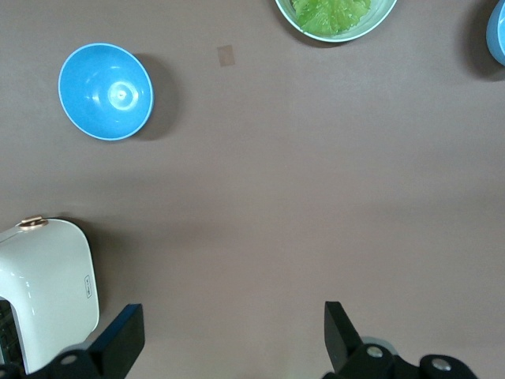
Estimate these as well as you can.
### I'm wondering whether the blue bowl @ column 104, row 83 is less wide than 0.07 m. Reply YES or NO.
NO.

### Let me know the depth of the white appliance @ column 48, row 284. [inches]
The white appliance @ column 48, row 284 lies at roughly 17.1 in from the camera.

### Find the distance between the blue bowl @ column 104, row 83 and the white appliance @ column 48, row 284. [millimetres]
The estimated distance from the white appliance @ column 48, row 284 to the blue bowl @ column 104, row 83 is 312 mm.

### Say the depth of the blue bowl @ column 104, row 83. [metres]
Relative to the camera, the blue bowl @ column 104, row 83 sits at a depth of 0.476 m.

